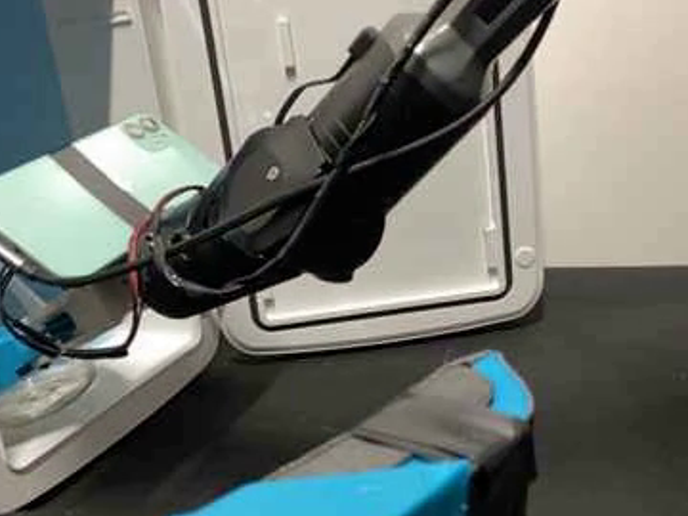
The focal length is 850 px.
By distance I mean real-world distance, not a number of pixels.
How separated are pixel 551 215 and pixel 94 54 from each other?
0.427 metres

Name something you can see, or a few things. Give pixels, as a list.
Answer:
- clear flask (44,385)

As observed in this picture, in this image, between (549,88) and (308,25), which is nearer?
(308,25)

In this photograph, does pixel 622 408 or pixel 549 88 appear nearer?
pixel 622 408

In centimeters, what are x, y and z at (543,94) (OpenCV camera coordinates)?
(18.0, -14.7, 77.4)

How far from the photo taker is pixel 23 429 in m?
0.544

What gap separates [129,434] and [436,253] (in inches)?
10.66

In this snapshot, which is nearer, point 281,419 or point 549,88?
point 281,419

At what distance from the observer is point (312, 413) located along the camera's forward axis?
0.582 m

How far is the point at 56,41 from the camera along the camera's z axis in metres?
0.634

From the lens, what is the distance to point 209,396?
0.631m

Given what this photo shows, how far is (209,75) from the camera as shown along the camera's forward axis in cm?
62.4

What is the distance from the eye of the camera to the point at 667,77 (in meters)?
0.739

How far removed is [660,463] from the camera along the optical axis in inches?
18.37

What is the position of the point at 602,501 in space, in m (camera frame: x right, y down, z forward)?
(0.135, 0.127, 0.439)

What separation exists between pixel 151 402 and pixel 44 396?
7.1 centimetres

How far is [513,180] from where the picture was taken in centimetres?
66.4

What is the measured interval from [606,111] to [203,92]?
361 millimetres
